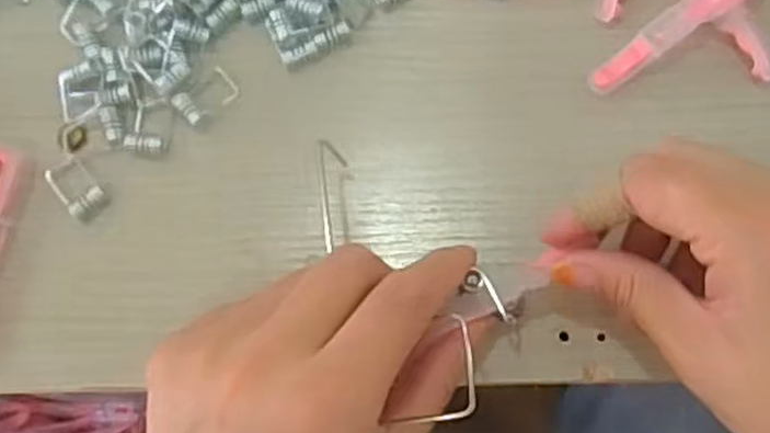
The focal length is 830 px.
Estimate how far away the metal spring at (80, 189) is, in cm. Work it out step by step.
Endpoints: (58, 163), (97, 215)
Actual size ≈ 2.4 cm
Size in pixels = sqrt((97 - 58)^2 + (215 - 163)^2) = 65 px
Depth = focal length * actual size / size in pixels = 830 * 2.4 / 65 = 30.6 cm
